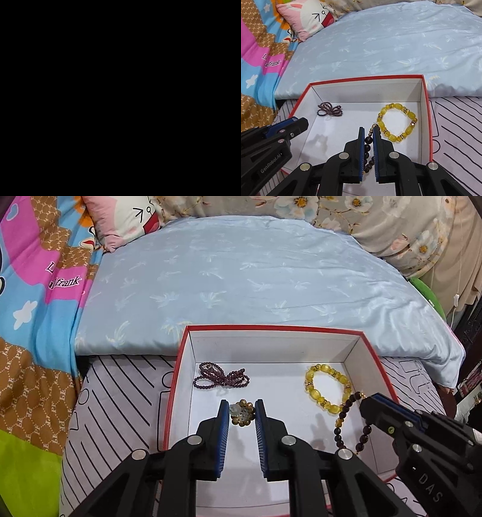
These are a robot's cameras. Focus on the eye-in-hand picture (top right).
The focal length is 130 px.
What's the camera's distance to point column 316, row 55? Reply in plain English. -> Roughly 17 inches from the viewpoint.
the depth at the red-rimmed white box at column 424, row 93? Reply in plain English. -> Somewhere near 7 inches.
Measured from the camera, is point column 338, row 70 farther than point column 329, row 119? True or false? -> True.
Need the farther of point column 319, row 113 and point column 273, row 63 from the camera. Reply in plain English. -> That's point column 273, row 63.
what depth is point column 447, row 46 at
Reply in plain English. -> It's 11 inches away.
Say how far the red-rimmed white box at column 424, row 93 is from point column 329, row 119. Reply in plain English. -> That's roughly 8 inches.
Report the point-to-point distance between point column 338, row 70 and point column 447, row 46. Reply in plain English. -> Estimated: 12 inches.
